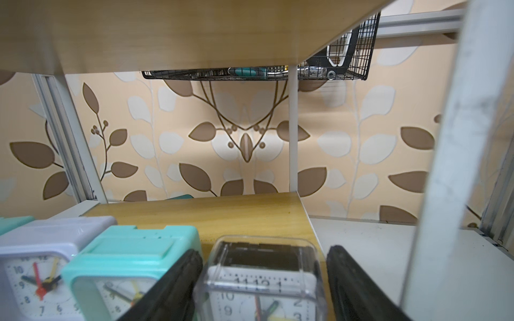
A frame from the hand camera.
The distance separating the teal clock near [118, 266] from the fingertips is 7.1 cm.
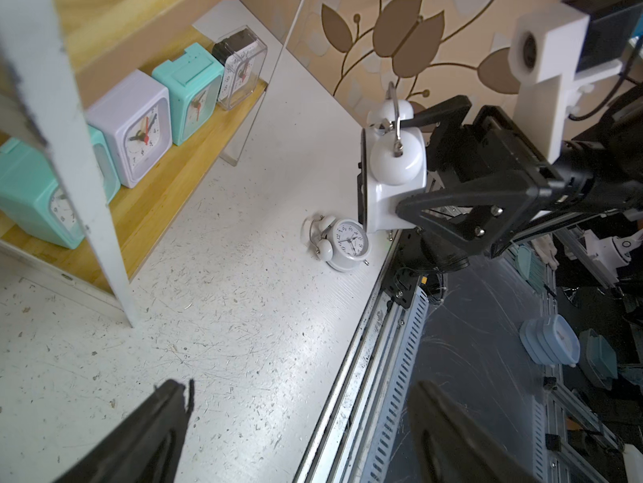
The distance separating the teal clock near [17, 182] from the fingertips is 17.5 cm.
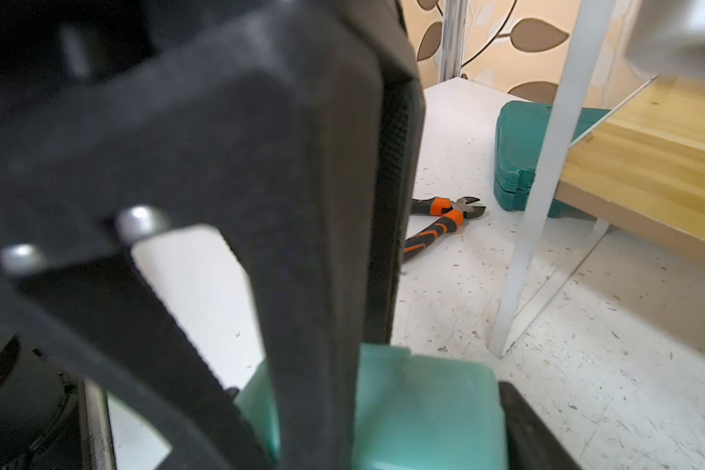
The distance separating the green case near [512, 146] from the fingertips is 39.2 cm.
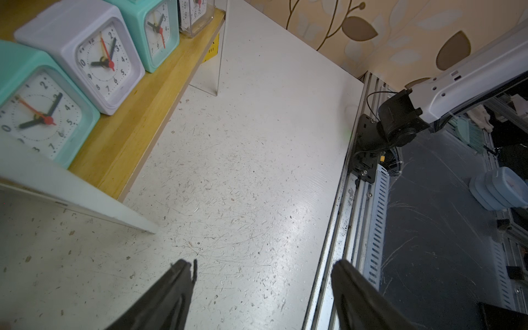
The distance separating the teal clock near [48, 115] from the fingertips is 17.0 cm.
